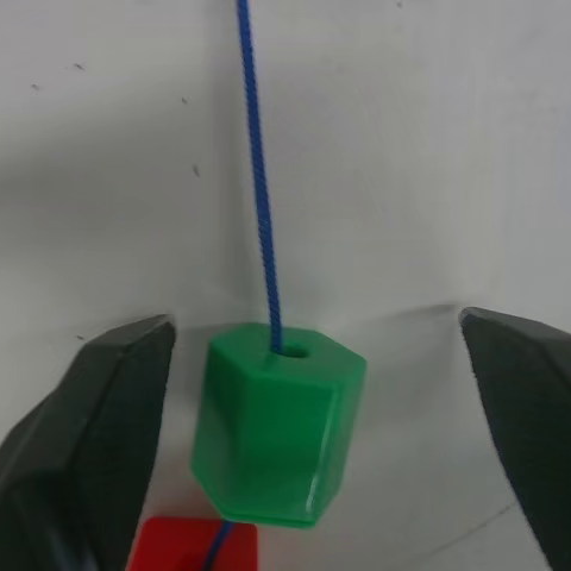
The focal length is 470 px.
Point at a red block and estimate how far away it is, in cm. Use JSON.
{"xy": [173, 544], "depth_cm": 9.9}
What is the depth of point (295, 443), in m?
0.08
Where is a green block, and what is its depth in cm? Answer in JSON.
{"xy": [275, 419], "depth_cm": 8.3}
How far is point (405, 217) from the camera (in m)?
0.10
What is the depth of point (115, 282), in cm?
10.1
